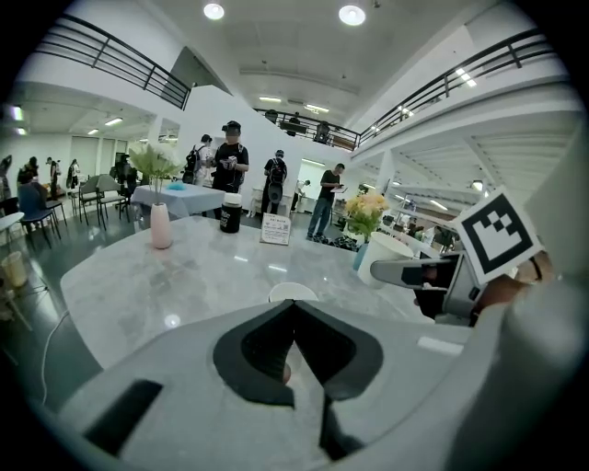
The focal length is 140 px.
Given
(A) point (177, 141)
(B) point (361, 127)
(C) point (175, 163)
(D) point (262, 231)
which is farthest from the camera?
(B) point (361, 127)

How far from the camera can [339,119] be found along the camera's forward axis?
15.846 feet

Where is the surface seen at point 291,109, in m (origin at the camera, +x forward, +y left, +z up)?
(4.707, 0.150, 5.168)

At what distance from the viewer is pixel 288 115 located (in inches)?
166.68

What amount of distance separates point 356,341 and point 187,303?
0.29 metres

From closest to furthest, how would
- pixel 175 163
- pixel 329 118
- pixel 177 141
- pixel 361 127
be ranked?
pixel 175 163 < pixel 177 141 < pixel 361 127 < pixel 329 118

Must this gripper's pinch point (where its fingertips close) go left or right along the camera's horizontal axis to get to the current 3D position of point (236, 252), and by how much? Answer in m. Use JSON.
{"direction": "left", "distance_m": 0.198}

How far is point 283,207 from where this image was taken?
3.43m

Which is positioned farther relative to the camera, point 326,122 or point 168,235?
point 326,122

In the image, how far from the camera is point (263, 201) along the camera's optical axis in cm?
307.7

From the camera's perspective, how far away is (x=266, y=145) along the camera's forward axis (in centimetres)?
318.5

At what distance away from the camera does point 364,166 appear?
438.6cm

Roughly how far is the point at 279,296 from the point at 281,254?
11.73 inches

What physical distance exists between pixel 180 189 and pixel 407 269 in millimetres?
1609

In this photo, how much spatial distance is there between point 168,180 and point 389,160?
3.75 meters

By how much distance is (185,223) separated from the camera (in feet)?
1.69

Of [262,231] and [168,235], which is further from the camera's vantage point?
[262,231]

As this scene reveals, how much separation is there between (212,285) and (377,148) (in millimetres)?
4059

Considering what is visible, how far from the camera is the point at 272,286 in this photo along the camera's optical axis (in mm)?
327

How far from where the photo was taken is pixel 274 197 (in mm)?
2922

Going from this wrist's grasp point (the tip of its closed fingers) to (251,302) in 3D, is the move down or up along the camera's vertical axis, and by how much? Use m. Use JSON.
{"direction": "down", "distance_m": 0.092}

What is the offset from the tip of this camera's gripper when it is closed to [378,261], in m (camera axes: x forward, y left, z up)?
(0.063, -0.108, 0.012)

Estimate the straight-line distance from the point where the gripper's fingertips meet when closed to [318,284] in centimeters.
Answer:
29.1

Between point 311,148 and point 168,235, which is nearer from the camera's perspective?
point 168,235

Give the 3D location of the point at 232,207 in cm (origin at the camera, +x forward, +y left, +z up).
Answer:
(52.1, 24.8, 9.8)

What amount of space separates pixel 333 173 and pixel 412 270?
3.14 meters

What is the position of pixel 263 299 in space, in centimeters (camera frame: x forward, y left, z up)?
(28.0, 6.7, -14.6)
